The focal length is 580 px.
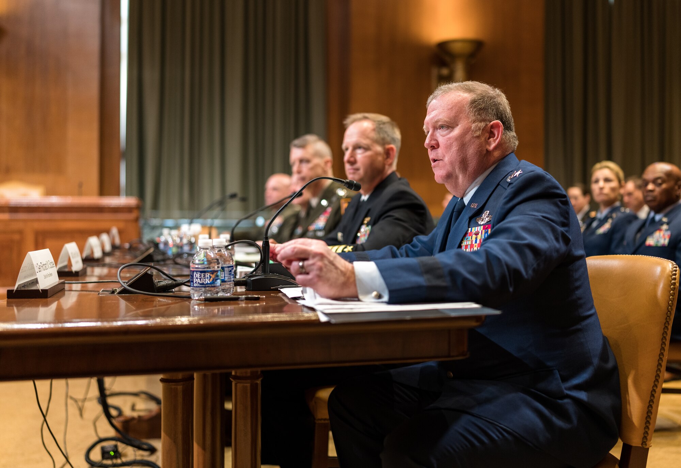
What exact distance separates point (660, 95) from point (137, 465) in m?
8.14

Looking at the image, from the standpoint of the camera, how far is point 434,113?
157cm

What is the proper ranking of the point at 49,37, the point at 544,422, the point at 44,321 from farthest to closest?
the point at 49,37, the point at 544,422, the point at 44,321

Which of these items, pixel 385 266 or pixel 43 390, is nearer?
pixel 385 266

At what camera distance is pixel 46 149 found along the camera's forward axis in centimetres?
627

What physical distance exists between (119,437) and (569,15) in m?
7.43

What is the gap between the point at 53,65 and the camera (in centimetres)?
631

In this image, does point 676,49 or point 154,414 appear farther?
point 676,49

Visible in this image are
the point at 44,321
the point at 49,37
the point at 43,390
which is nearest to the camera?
the point at 44,321

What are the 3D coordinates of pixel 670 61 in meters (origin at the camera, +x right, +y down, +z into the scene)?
(4.46, -2.32, 7.88)

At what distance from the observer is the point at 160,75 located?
655 centimetres

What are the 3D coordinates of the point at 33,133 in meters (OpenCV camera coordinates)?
(-3.29, -1.08, 6.26)

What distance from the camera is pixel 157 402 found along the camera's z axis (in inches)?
119

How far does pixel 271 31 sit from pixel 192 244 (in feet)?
14.4

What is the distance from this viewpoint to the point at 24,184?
245 inches

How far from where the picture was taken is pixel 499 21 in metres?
6.75

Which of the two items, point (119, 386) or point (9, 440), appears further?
point (119, 386)

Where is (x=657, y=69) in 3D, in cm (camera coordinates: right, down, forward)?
(426, -221, 785)

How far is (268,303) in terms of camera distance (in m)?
1.20

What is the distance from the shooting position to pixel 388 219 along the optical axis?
2471 mm

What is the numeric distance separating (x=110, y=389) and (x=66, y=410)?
54 cm

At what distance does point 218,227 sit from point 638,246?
4.39 metres

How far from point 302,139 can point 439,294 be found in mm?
3333
